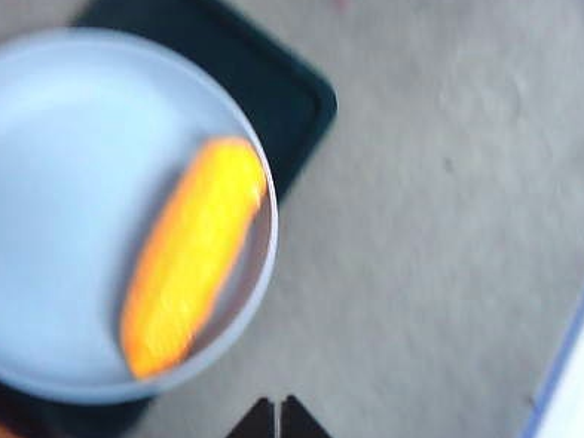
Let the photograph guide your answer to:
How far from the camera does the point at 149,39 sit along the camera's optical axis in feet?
1.441

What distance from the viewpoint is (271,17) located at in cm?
46.8

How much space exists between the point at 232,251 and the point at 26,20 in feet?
0.645

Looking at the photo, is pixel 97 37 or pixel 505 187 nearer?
pixel 97 37

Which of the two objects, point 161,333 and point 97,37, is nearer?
point 161,333

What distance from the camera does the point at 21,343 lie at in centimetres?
36.1

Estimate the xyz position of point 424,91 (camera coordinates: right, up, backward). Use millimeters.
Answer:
(93, 90, -484)

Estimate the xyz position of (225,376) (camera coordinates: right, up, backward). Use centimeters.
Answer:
(-4.0, -9.4, -39.8)

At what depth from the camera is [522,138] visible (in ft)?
1.623

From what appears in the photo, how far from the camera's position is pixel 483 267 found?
0.460 m

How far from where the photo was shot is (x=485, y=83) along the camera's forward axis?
49.8 centimetres

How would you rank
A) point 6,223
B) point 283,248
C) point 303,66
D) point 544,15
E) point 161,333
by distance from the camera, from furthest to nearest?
point 544,15 > point 303,66 > point 283,248 > point 6,223 > point 161,333

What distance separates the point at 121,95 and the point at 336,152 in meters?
0.143

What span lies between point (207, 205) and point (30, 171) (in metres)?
0.110

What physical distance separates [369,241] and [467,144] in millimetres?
106

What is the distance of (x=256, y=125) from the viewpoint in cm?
44.3

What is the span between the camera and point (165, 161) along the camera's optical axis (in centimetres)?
42.0
